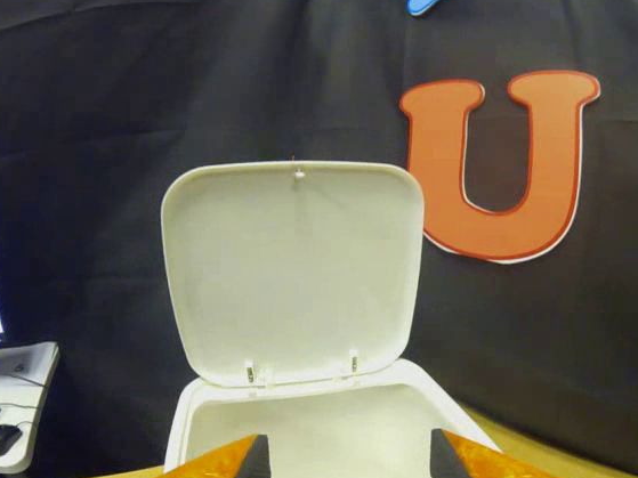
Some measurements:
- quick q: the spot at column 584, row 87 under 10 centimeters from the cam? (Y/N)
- N
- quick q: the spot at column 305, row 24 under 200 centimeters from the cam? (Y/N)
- Y
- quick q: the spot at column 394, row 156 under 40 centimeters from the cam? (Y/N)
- N
